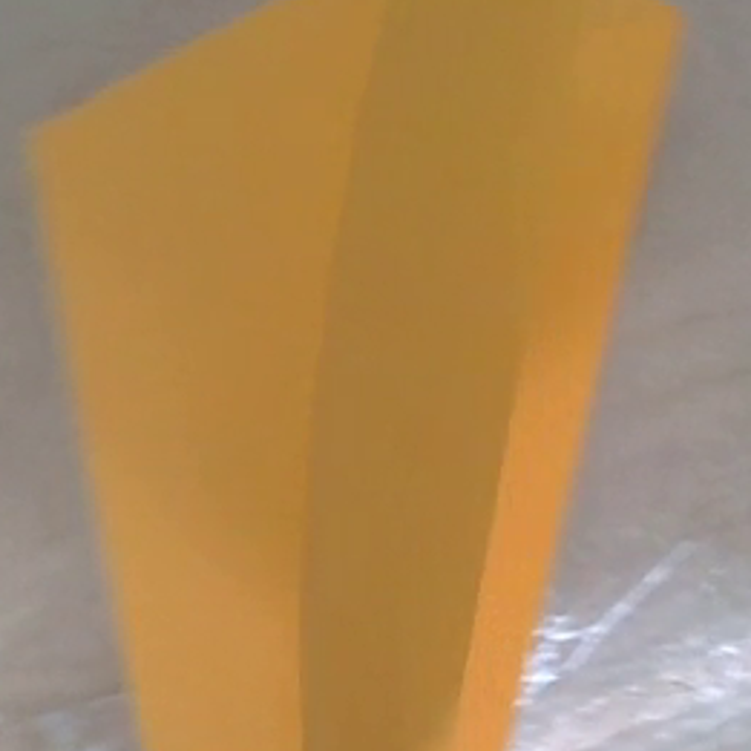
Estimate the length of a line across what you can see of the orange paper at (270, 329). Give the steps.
Real size ≈ 6.9 cm
Edge pixels: (56, 277), (584, 406)
Apparent size = √((584 − 56)² + (406 − 277)²) = 544 px
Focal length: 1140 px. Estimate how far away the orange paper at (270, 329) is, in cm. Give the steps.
Depth = focal length × real size / apparent size = 1140 × 6.9 / 544 = 14.5 cm
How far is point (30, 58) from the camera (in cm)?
13.7
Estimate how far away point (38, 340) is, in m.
0.146
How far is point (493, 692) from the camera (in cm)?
15.6
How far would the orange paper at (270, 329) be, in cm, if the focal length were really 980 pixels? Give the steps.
Depth = focal length × real size / apparent size = 980 × 6.9 / 544 = 12.4 cm
